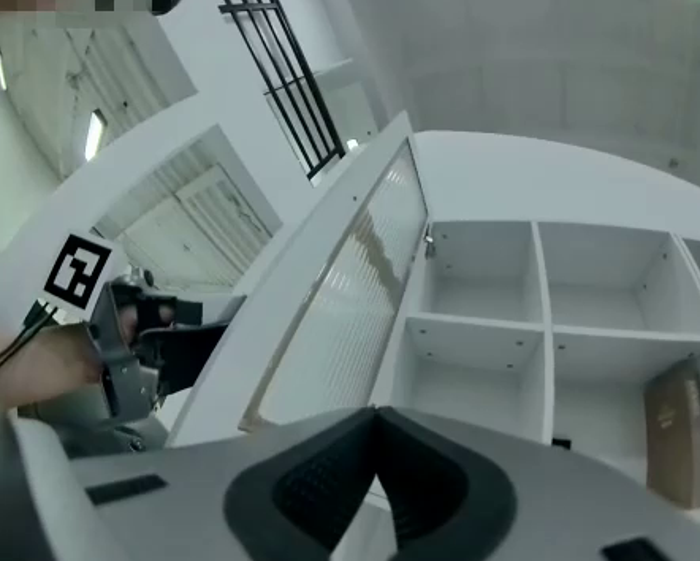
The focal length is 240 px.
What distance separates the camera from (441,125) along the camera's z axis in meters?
3.96

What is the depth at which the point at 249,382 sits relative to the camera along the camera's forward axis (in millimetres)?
182

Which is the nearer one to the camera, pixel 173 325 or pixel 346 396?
pixel 173 325

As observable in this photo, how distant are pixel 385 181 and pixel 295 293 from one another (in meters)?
0.27

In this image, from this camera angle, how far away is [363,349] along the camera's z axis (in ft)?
1.15

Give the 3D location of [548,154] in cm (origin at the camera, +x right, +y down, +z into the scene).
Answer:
(121.7, -80.8, 110.2)

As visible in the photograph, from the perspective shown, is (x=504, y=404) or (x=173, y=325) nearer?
(x=173, y=325)

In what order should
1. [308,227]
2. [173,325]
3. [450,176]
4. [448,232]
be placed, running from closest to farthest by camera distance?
[173,325]
[308,227]
[448,232]
[450,176]

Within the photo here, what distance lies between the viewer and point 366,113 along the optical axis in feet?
11.12

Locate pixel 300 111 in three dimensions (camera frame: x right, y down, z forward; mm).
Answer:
(-474, -1520, 1909)

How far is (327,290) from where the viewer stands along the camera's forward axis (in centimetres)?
27.1

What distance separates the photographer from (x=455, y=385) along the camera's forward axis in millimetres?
539

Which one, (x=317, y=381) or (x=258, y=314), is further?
(x=317, y=381)

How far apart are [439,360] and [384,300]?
0.996 ft

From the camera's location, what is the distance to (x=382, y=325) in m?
0.41

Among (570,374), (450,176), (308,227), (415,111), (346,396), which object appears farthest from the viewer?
(415,111)

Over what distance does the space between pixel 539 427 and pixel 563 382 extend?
300mm

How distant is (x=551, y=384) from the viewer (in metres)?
0.27

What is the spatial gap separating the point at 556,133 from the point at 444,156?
383.9 cm

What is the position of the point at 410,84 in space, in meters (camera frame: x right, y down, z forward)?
(1.030, -3.588, 3.579)

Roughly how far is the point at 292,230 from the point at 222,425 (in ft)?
4.85

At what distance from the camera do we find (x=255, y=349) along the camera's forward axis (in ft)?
0.62

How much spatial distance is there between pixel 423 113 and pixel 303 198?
3.75 metres
